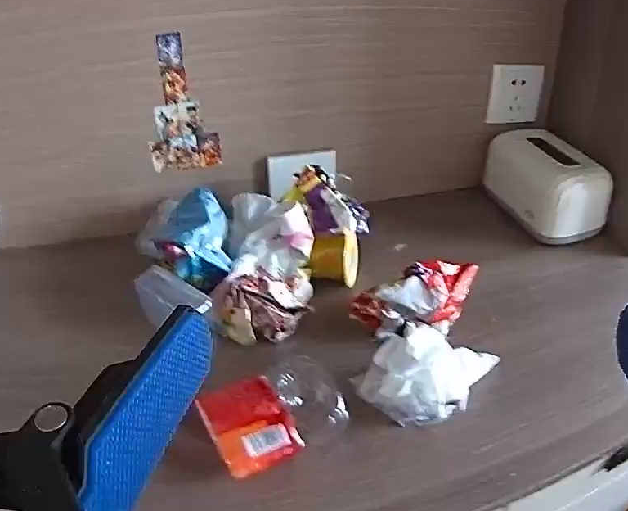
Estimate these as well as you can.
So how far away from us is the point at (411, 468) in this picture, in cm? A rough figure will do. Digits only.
35
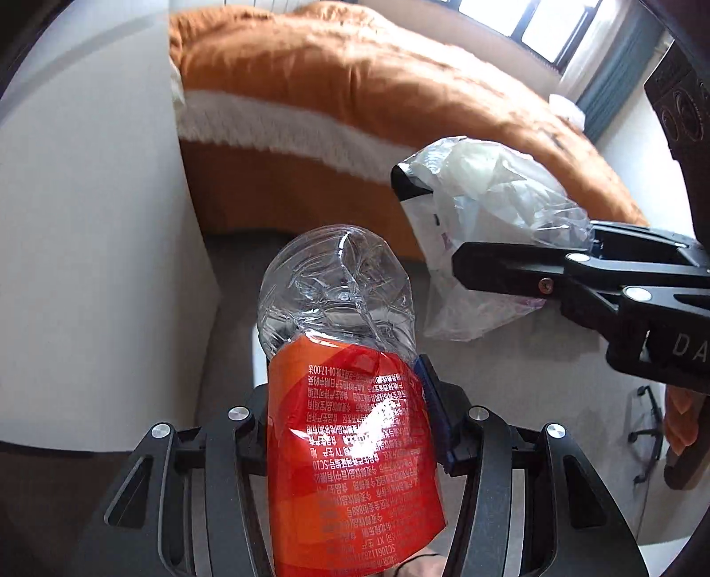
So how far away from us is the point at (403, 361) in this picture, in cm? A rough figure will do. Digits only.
9
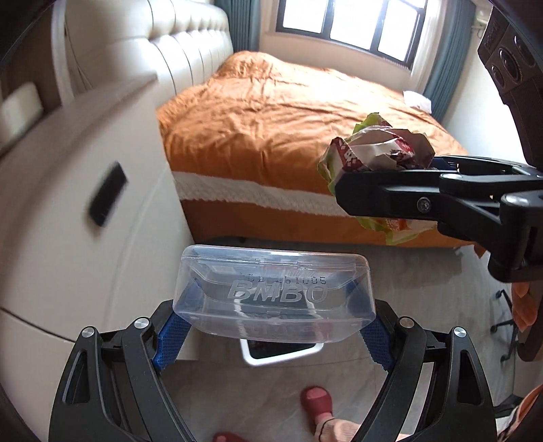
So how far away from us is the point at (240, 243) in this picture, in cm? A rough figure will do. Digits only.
98
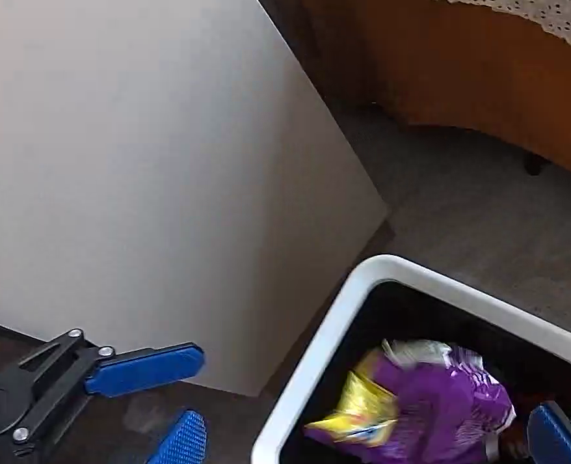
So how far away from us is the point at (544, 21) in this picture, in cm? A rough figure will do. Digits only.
26
